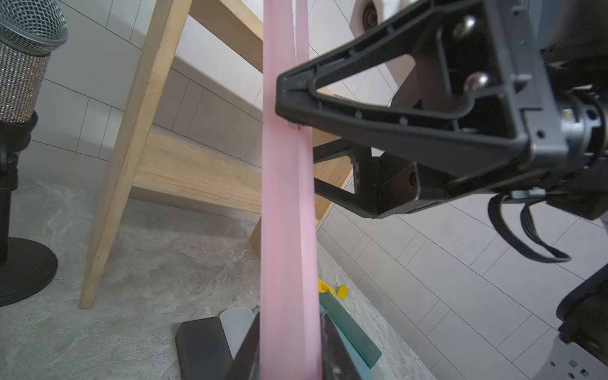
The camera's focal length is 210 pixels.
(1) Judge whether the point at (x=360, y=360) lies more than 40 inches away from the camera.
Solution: No.
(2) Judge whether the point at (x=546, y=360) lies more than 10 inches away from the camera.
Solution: Yes.
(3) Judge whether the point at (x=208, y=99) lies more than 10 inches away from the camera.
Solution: Yes.
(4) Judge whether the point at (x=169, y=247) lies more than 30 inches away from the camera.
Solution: No.
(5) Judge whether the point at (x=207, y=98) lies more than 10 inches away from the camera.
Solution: Yes.
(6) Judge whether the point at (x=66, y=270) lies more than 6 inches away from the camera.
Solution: Yes.
